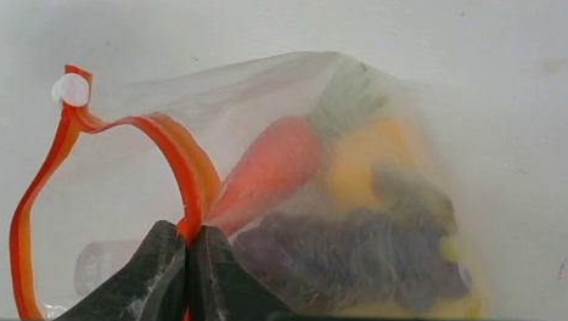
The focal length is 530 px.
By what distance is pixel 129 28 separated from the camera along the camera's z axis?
469 mm

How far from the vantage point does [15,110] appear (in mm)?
466

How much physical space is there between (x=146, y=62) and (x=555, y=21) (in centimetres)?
31.4

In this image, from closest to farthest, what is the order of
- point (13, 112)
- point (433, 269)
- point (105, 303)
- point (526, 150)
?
point (105, 303), point (433, 269), point (526, 150), point (13, 112)

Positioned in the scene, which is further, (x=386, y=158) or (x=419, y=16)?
(x=419, y=16)

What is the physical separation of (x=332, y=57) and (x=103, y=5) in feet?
0.74

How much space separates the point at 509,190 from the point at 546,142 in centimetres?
4.1

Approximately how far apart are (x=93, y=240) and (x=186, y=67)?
167 mm

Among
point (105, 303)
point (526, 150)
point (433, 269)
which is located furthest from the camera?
point (526, 150)

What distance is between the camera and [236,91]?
1.395ft

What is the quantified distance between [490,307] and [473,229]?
0.167ft

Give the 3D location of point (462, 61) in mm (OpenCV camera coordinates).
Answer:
(127, -72, 409)

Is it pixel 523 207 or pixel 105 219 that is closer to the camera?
pixel 523 207

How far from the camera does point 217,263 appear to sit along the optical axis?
11.0 centimetres

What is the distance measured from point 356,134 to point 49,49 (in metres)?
0.30

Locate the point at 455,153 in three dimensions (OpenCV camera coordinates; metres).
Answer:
(0.117, -0.004, 0.391)

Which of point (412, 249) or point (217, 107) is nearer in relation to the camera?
point (412, 249)

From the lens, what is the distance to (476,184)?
384mm

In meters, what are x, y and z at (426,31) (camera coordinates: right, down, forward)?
(0.105, -0.098, 0.421)

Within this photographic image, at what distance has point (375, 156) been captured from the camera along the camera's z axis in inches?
14.90

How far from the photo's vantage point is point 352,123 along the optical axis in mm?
388

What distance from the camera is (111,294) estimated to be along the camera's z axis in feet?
0.29

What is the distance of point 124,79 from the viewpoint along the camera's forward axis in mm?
454
